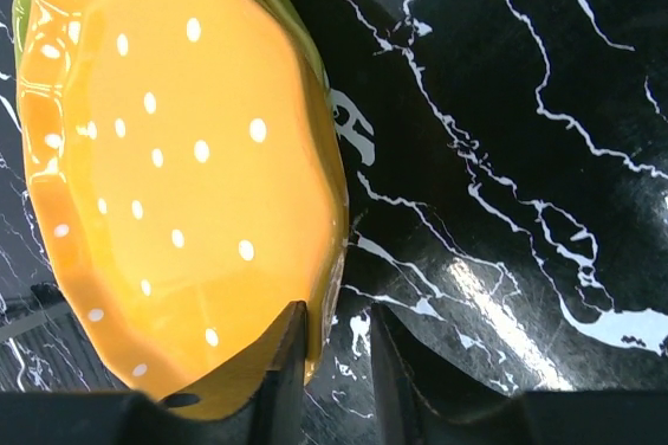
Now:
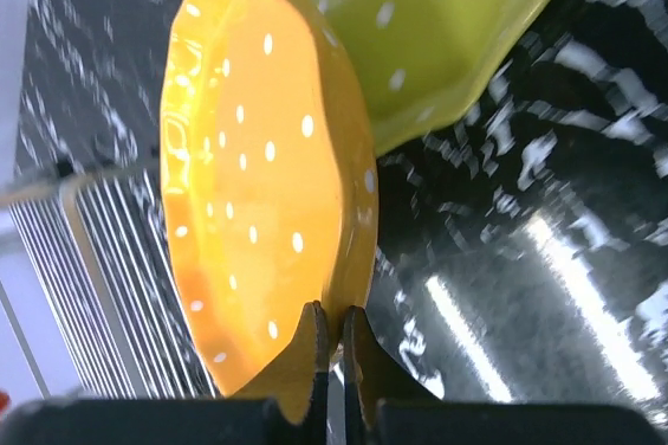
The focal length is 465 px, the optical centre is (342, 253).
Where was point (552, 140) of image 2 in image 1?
[370, 315]
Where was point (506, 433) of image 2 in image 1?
on the gripper
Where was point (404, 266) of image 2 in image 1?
hidden
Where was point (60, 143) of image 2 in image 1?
out of view
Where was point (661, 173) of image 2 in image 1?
[462, 347]
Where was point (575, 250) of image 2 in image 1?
hidden
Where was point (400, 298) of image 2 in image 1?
out of view
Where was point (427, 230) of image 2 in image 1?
hidden
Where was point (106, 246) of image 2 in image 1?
out of view
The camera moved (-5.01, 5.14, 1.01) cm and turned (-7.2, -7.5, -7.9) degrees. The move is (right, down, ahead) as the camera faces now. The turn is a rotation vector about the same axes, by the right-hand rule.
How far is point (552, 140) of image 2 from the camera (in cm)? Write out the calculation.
Match in image 1: (370, 315)
Lens distortion: small
Without the rotation = (370, 315) rotated by (7.2, 7.5, 7.9) degrees = (426, 264)
Parallax in x = 426 - 552 = -126 px
Pixels from centre = 426 - 342 = 84 px
Depth = (focal length × move right - pixels from centre × move ahead) / parallax = (465 × (-5.01) - 84 × 1.01) / (-126) = (-2329.65 - 84.84) / (-126) = -2414.49 / (-126) = 19.2 cm
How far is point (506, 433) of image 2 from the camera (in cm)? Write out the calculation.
Match in image 1: it moves with the camera, so can't triangulate
Depth ≈ 3.2 cm
